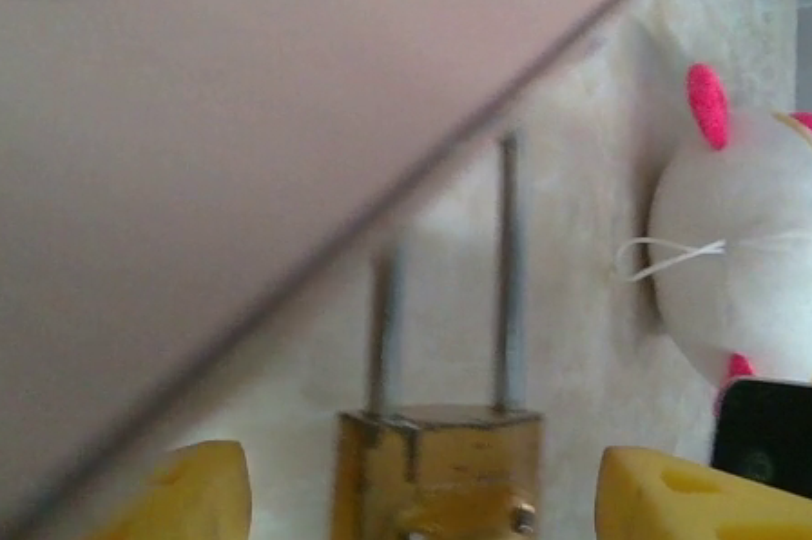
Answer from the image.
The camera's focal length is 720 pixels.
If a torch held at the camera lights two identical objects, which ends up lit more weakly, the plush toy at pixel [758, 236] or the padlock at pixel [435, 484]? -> The plush toy
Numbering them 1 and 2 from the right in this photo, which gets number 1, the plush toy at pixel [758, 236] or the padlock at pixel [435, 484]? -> The plush toy
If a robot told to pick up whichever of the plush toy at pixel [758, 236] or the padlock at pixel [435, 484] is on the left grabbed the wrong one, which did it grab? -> The plush toy
